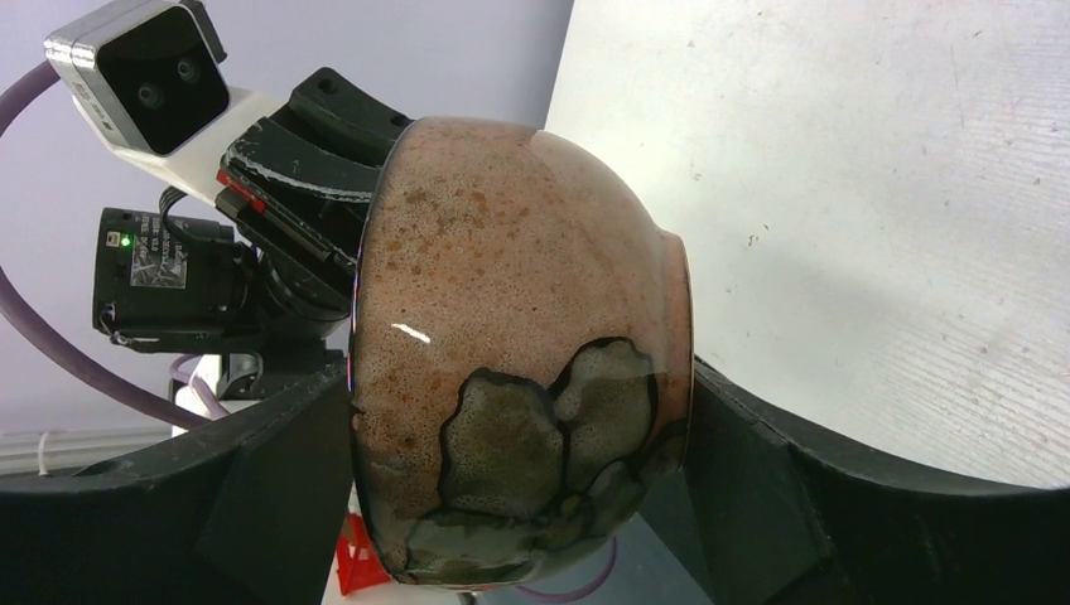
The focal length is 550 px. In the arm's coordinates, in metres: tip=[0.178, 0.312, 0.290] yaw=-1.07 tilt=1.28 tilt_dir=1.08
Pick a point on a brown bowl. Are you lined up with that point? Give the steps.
Brown bowl: pixel (521, 339)
Where the gripper would land, going straight down: (997, 350)
Offset right in the image ≈ 0.039 m (measured parallel to the ground, though from here the point appears left of the landing spot)
Offset up in the image ≈ 0.008 m
Image right, in the arm's axes = (cos(yaw), sin(yaw)) = (cos(-1.07), sin(-1.07)) = (0.480, -0.877)
Image up, in the arm's axes = (-sin(yaw), cos(yaw)) = (0.877, 0.480)
Move = offset right × image right + offset up × image up = 0.039 × (0.480, -0.877) + 0.008 × (0.877, 0.480) = (0.026, -0.030) m
Target = tip + move = (0.178, 0.312) + (0.026, -0.030) = (0.204, 0.282) m
Distance to move = √(0.026² + (-0.030)²) = 0.040 m
Lined up (within 0.02 m)? 0.040 ≥ 0.02, so no
